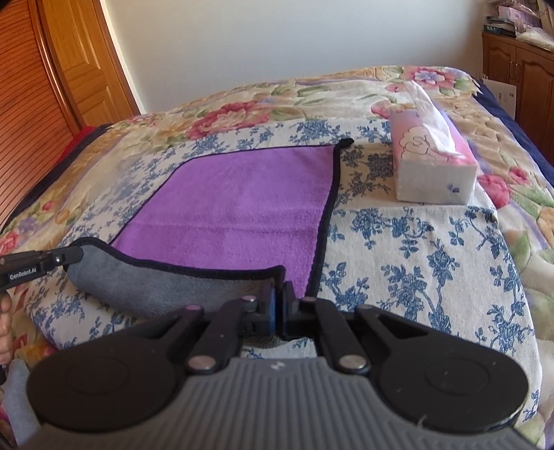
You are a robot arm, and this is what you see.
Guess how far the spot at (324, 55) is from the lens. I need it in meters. roughly 1.257 m
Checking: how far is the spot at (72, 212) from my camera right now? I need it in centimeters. roughly 48.7 cm
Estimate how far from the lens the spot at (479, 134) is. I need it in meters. roughly 0.360 m
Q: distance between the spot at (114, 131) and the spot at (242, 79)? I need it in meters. roughly 0.975 m
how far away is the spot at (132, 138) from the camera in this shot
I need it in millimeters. roughly 740 mm
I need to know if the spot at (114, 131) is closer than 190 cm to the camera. yes
